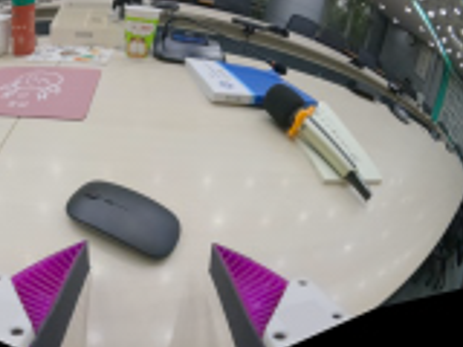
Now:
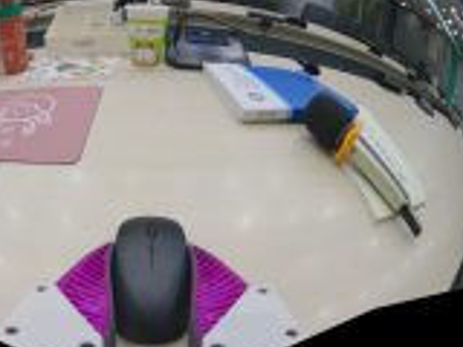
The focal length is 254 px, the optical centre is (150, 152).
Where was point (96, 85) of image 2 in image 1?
[96, 68]
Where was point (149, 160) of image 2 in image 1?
[139, 121]
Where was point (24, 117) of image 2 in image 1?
[36, 87]
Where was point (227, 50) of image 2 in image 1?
[207, 50]
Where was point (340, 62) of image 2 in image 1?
[319, 70]
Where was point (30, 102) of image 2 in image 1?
[40, 77]
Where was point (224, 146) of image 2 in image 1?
[197, 117]
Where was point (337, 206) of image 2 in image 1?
[287, 166]
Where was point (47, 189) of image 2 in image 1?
[61, 135]
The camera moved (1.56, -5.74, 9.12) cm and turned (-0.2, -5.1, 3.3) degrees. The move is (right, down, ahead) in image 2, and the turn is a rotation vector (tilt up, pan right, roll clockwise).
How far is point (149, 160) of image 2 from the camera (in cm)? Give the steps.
Same point in image 1: (139, 121)
Lens distortion: small
Without the rotation = (139, 121) rotated by (0.2, 5.1, -3.3) degrees = (160, 120)
Parallax in y = 120 − 160 = -40 px
Pixels from centre = 120 − 152 = -32 px
Depth = (focal length × move down − pixels from centre × move ahead) / parallax = (254 × (-5.74) − (-32) × 9.12) / (-40) = (-1457.96 − (-291.84)) / (-40) = -1166.12 / (-40) = 29.2 cm
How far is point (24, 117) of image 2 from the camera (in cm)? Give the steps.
Same point in image 1: (36, 87)
Lens distortion: too large to triangulate
Depth by eye ≈ 36.3 cm
